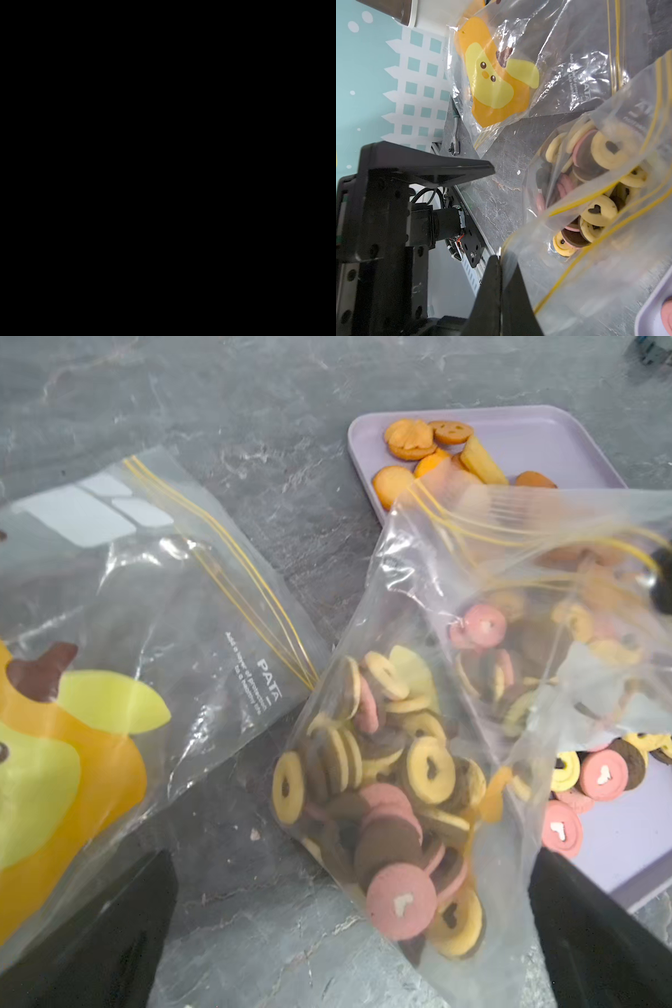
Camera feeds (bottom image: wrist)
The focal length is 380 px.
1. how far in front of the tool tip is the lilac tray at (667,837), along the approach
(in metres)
0.095 m
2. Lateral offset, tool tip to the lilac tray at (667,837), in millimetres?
right 193 mm
